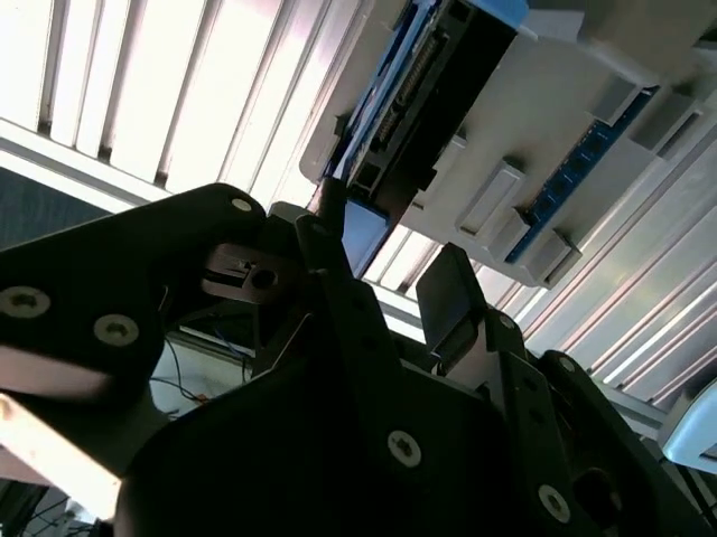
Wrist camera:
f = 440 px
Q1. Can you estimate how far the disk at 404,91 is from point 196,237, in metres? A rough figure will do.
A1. Roughly 0.08 metres in a straight line.

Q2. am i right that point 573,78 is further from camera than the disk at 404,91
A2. yes

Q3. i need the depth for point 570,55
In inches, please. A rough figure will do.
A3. Looks like 10 inches.

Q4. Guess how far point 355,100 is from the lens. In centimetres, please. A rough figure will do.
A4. 27 centimetres or so.

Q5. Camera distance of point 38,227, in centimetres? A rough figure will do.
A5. The depth is 127 centimetres.

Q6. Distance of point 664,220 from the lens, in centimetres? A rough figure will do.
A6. Maybe 32 centimetres.

